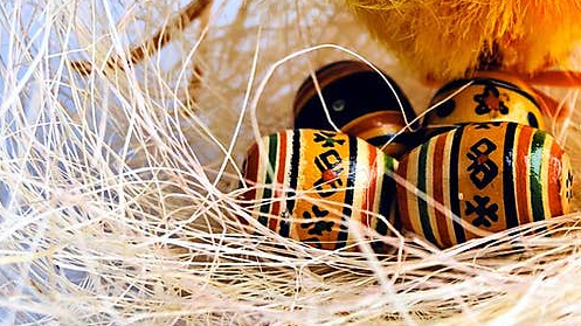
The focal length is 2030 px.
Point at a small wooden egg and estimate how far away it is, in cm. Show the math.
Pixel: (482, 182)
Edges: (399, 198), (569, 166)
Size in pixels = √((569 - 399)² + (198 - 166)²) = 173 px
Actual size ≈ 2.3 cm
Distance from the camera = focal length × actual size / size in pixels = 2030 × 2.3 / 173 = 27.0 cm
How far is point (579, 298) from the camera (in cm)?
24.8
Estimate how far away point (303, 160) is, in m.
0.270
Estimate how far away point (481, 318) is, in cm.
24.6
